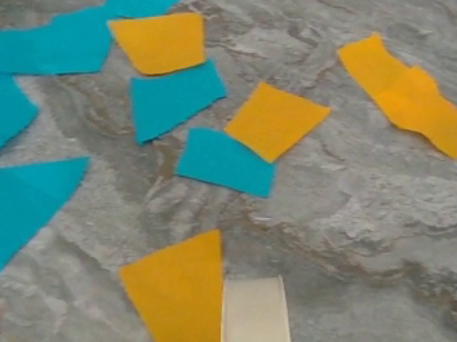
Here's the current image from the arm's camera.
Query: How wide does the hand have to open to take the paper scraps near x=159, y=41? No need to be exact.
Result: Around 2in.
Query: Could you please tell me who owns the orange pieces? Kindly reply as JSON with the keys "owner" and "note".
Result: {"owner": null, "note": "The photo can't show who owns them."}
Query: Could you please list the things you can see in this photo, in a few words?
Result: Blue and orange scraps, a pale gripper part, a grey stone-patterned surface
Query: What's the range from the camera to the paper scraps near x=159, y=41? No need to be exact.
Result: Around 14in.
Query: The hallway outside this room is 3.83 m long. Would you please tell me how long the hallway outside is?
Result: 3.83 m
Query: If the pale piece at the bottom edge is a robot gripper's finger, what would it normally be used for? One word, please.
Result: Gripping
